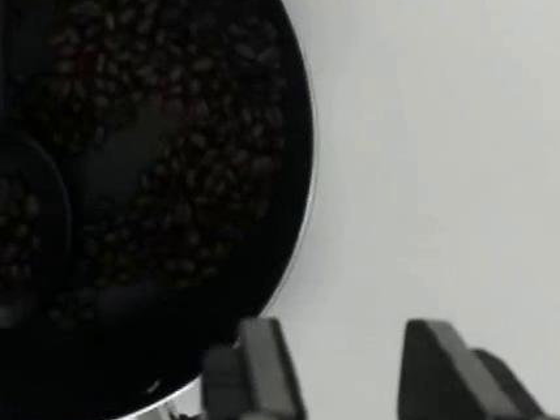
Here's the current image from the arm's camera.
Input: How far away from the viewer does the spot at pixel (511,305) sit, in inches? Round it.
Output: 20 in
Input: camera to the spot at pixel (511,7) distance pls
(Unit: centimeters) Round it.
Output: 46 cm
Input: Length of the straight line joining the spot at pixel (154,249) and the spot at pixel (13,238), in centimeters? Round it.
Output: 7 cm
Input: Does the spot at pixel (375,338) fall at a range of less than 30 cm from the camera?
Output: Nope
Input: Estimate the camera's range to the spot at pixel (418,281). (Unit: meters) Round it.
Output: 0.49 m
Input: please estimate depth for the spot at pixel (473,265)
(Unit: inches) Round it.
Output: 19 in
